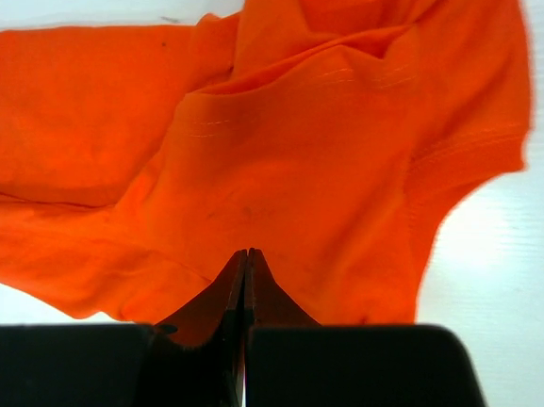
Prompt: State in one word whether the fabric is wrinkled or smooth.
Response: Wrinkled

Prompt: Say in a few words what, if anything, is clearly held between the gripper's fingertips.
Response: Nothing clearly held

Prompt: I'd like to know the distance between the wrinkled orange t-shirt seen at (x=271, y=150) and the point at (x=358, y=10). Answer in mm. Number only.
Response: 75

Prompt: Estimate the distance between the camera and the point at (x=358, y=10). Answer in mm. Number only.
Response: 171

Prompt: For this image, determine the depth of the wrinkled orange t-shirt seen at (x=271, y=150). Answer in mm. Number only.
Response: 191

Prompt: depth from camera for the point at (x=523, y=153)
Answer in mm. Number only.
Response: 191

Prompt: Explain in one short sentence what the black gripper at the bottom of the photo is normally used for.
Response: It is used for grasping and moving objects.

